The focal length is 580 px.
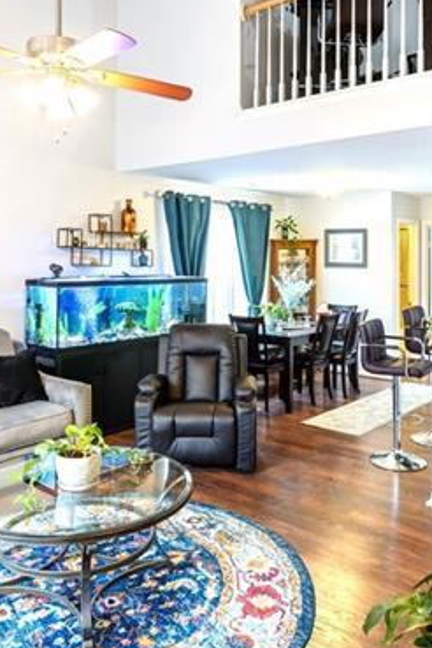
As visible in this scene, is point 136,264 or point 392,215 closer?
point 136,264

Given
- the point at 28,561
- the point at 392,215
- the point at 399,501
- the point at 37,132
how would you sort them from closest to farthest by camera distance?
the point at 28,561, the point at 399,501, the point at 37,132, the point at 392,215

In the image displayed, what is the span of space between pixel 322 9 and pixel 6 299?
11.4ft

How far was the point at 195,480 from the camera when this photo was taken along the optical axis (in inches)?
158

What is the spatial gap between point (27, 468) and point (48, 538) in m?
0.74

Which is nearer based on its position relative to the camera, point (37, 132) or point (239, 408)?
point (239, 408)

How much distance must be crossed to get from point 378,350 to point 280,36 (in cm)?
283

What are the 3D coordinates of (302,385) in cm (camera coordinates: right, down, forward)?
(100, 68, 682)

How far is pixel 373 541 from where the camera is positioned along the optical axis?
3192 mm

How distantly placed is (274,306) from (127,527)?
422cm

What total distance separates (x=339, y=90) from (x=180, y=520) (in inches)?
121

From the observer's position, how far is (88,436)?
2732 millimetres

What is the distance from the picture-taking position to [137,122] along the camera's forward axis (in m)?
5.44

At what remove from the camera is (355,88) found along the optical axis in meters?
3.99

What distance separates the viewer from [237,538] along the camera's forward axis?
3.18m

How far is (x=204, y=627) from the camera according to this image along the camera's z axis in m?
2.44

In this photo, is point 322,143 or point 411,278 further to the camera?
point 411,278

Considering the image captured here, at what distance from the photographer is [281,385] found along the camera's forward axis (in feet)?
19.8

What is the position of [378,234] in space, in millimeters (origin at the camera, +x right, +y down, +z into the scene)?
(2262, -1279, 8065)

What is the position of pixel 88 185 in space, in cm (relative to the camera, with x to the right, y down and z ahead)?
(-123, -135, 546)

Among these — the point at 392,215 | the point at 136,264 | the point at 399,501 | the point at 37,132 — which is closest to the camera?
the point at 399,501

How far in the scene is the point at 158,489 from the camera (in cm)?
278

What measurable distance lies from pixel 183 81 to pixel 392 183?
298cm
